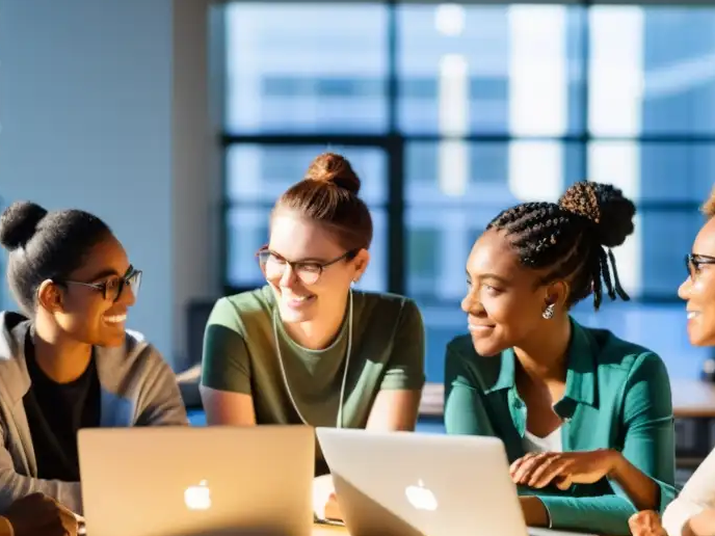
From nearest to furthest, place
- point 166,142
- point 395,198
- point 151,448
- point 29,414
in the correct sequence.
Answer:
point 151,448 → point 29,414 → point 166,142 → point 395,198

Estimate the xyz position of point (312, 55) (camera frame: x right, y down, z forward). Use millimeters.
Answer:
(-312, -1459, 8936)

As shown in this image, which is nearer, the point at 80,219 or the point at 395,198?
the point at 80,219

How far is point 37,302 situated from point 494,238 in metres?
0.84

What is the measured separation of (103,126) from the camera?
24.1 ft

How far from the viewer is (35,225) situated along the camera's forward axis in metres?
2.41

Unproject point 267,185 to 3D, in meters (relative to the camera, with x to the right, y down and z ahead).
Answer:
(-0.63, -0.57, 9.00)

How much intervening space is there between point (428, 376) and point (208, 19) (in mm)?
2762

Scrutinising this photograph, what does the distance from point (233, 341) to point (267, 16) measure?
263 inches

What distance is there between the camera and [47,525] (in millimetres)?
1968

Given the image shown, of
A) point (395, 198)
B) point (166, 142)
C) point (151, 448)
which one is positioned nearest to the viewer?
point (151, 448)

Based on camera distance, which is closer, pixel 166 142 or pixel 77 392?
pixel 77 392

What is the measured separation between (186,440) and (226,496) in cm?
11

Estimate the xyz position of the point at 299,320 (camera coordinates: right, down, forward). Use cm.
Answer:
(-11, 10, 256)

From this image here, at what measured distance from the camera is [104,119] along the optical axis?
7.34 m

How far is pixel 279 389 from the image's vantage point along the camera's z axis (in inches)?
103

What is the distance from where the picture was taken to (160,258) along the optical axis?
733 centimetres

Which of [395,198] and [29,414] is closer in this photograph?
[29,414]

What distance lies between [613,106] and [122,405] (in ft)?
23.4

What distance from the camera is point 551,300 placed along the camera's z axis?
2.37m

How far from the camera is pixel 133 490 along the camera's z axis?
70.6 inches

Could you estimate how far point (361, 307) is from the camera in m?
2.67

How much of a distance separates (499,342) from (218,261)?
6.72 m
